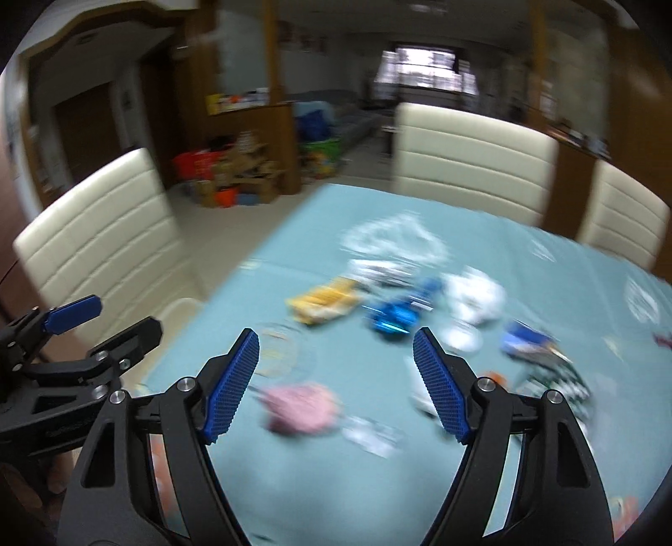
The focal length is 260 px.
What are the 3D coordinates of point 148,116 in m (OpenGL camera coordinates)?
(-2.395, 1.955, -2.214)

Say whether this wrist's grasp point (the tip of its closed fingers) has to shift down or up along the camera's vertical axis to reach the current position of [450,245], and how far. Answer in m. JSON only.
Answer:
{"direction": "up", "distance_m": 0.075}

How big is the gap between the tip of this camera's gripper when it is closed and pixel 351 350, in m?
0.148

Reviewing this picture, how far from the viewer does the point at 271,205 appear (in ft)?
7.182

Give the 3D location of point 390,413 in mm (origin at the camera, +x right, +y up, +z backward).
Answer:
(51, -135, -211)

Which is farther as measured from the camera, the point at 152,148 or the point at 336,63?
the point at 336,63

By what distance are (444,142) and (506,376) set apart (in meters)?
0.517

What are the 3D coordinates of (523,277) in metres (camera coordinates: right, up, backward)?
(0.295, -0.013, -0.331)

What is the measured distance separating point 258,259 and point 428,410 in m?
0.316

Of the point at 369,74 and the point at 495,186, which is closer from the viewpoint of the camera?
the point at 495,186

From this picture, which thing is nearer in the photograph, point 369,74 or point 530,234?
point 530,234

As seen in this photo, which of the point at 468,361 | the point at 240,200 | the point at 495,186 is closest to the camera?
the point at 468,361

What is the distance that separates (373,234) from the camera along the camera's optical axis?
42.9 cm

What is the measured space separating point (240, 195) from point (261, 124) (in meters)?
0.681

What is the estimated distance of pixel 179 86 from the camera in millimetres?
1761

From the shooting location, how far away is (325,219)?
0.470 meters

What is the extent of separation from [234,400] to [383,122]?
4928 mm

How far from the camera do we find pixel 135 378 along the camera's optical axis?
414 mm

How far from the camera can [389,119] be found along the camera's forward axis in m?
4.047

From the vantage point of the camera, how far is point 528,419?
58mm

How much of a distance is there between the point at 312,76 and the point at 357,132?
142.8cm

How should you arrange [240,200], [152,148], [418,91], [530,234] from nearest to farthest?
1. [530,234]
2. [240,200]
3. [152,148]
4. [418,91]

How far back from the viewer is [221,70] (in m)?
1.815

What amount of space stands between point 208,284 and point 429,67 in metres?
5.748

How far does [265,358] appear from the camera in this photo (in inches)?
10.37

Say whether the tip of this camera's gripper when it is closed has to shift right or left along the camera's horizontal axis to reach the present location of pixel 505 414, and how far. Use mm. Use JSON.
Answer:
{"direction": "right", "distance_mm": 51}

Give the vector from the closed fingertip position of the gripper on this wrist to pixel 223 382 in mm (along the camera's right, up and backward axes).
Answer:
(-39, -2, 53)
